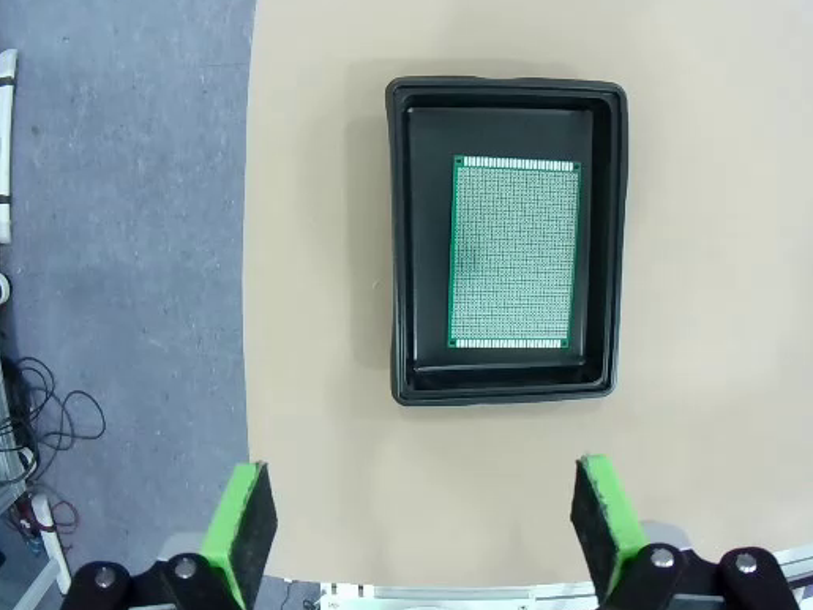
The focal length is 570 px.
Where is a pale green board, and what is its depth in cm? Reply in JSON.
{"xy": [513, 252], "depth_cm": 34.9}
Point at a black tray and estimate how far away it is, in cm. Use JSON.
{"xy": [505, 392], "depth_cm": 33.9}
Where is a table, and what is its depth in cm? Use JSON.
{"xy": [771, 226], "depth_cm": 35.2}
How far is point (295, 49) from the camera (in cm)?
31.9
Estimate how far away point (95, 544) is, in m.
1.40
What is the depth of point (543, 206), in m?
0.34
